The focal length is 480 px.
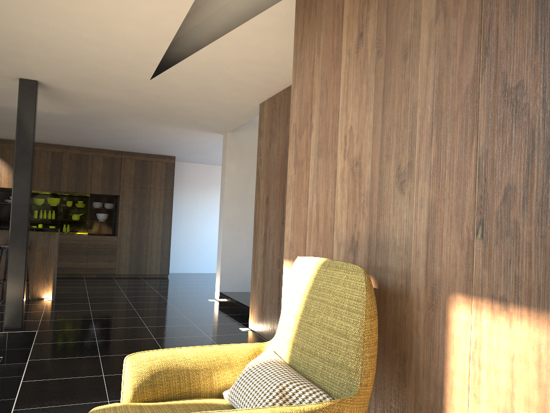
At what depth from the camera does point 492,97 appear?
1.49 m

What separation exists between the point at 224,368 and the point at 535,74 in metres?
1.60

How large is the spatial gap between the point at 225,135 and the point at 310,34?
512cm

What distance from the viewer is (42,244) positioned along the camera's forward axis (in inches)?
276

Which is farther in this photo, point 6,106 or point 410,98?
point 6,106

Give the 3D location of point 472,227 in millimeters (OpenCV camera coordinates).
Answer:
(639, 47, 1538)

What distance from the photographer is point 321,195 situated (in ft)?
8.17

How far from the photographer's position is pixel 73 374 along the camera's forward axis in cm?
371

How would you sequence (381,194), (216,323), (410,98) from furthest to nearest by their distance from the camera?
(216,323)
(381,194)
(410,98)

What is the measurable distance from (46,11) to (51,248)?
14.6ft

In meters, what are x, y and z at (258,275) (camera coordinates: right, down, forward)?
(-0.19, 0.71, 5.47)

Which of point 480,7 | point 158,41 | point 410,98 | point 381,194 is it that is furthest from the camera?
point 158,41

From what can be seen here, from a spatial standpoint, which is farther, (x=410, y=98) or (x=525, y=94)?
(x=410, y=98)

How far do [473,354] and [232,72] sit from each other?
3752 millimetres

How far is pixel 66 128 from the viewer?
7957mm

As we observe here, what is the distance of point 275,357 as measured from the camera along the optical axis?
6.45 ft

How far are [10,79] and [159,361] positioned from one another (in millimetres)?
4564

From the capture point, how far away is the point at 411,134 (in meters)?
1.84

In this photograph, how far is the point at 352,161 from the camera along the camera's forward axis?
223cm

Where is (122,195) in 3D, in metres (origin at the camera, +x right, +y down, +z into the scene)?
(-3.28, -0.38, 10.21)

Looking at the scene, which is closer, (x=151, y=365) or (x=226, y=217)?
(x=151, y=365)

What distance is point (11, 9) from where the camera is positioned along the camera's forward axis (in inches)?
135

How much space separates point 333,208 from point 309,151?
438 mm
